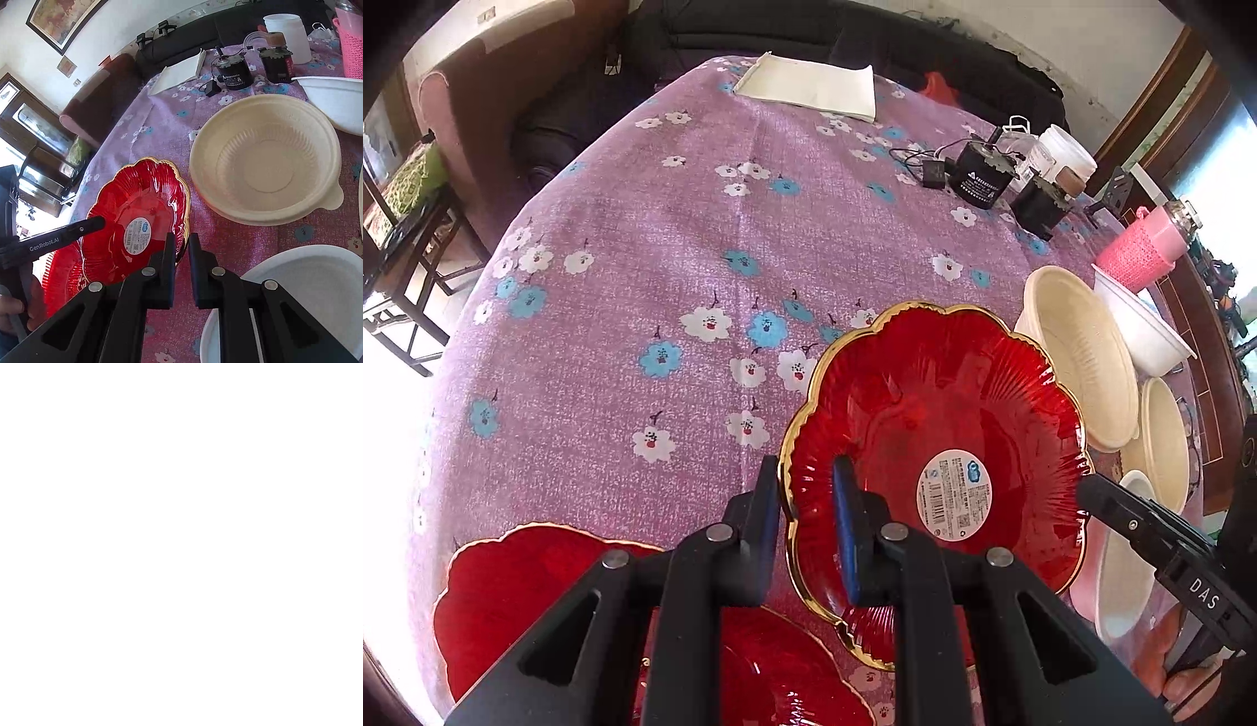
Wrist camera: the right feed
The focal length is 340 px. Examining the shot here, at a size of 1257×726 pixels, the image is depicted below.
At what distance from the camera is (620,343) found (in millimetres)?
166

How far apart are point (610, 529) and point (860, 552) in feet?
0.408

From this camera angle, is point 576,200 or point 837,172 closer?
point 576,200

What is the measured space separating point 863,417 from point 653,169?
24.9cm

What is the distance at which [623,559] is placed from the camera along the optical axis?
66 mm

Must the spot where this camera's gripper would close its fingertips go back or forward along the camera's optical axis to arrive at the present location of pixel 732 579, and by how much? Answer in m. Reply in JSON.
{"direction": "back", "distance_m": 0.062}

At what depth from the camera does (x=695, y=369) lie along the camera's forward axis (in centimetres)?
17.2

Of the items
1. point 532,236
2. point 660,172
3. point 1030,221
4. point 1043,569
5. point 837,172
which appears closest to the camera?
point 1043,569

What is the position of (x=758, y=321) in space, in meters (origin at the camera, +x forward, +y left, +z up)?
(0.189, 0.027, 0.030)

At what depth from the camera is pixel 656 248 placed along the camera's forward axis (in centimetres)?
19.1

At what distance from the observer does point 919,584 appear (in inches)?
2.39

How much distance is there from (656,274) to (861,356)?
0.134 meters

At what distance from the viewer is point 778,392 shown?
0.584 ft

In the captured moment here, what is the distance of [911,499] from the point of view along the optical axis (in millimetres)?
141

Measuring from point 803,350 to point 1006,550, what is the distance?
0.144 m

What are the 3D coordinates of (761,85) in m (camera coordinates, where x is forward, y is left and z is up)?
(0.314, 0.058, 0.366)

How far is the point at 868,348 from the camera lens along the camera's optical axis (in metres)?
0.136

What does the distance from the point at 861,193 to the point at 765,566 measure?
27.5cm

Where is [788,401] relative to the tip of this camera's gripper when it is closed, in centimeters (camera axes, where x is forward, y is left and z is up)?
(4.7, 1.0, 2.1)

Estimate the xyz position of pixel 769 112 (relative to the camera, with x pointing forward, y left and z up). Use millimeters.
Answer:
(290, 42, 284)

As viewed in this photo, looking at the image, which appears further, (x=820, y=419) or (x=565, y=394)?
(x=565, y=394)

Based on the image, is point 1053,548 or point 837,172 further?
point 837,172

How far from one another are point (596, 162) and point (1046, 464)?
39.1 centimetres

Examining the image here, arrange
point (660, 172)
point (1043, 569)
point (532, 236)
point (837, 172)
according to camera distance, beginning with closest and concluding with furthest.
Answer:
point (1043, 569), point (532, 236), point (660, 172), point (837, 172)

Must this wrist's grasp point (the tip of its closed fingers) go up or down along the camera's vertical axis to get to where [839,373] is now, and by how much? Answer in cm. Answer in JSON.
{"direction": "up", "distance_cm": 3.6}

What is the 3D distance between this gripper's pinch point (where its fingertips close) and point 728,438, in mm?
51

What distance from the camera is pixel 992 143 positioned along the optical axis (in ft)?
0.804
